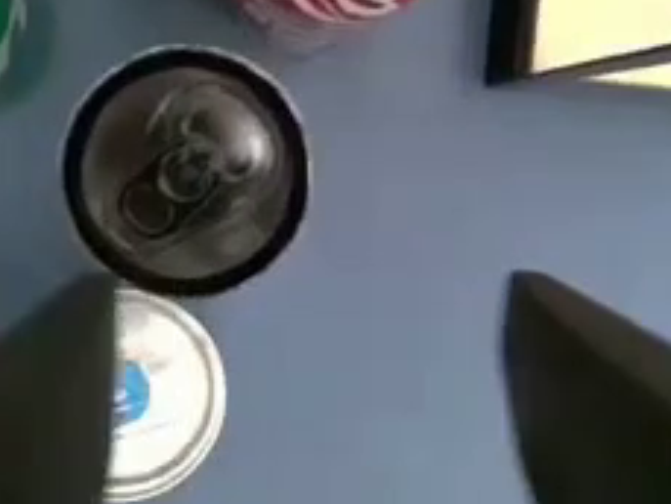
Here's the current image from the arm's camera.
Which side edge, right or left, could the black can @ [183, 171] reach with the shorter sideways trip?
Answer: Left.
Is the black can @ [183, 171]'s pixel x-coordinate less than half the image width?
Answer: Yes.
